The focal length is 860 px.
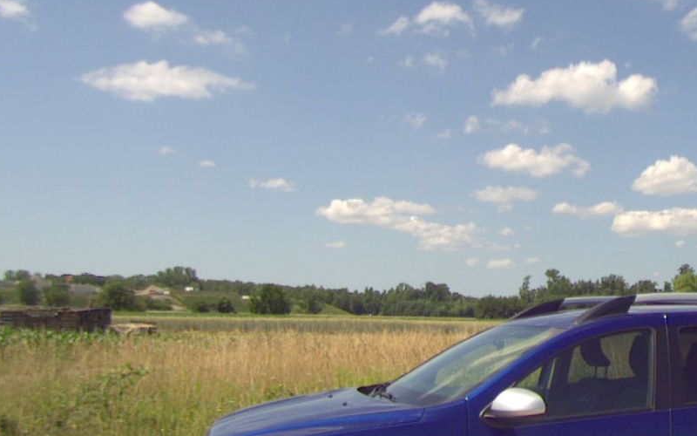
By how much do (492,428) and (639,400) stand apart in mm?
1064

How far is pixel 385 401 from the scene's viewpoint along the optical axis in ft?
14.7

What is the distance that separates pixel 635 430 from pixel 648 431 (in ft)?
0.25

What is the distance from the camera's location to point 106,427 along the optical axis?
8.13 meters

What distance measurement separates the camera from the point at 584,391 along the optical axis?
525 cm

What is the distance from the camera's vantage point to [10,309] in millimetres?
57128

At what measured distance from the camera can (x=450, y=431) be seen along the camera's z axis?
3876 mm

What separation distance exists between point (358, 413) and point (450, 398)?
1.42 ft

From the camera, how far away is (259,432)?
3.94 meters

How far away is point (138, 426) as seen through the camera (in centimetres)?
831

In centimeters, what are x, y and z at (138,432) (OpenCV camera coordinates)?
(-184, 187, 815)

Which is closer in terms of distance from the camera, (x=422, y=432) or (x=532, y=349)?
(x=422, y=432)

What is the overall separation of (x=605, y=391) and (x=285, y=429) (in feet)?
6.49

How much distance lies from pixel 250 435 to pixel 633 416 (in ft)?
5.99

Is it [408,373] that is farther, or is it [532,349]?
[408,373]

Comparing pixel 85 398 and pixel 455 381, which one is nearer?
pixel 455 381

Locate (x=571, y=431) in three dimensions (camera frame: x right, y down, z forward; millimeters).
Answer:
(1061, 976, 3959)

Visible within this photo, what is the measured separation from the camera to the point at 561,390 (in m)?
5.44

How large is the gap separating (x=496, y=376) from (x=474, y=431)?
27 centimetres

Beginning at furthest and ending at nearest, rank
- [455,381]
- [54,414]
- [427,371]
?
[54,414] → [427,371] → [455,381]

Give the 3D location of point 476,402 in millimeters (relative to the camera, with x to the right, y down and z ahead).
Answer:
(596, 829, 3978)

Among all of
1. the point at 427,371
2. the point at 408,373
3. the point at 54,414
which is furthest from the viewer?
the point at 54,414

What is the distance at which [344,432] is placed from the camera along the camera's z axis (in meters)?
3.82
